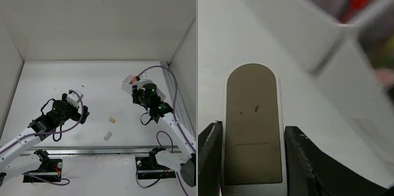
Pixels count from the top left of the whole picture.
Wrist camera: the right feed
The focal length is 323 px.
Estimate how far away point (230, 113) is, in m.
0.142
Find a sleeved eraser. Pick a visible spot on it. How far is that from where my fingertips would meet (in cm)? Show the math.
Where the fingertips would meet: at (253, 132), depth: about 14.9 cm
Sleeved eraser: at (253, 108), depth: about 14.3 cm
Ahead = object depth - fingertip depth = 14.3 - 14.9 = -0.6 cm
Right of the fingertips: about 0.0 cm
Down from the fingertips: about -1.1 cm
Distance = sqrt(ahead^2 + right^2 + down^2) = sqrt((-0.6)^2 + 0.0^2 + (-1.1)^2) = 1.3 cm
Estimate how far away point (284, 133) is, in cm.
14.7
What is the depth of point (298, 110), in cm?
34.7
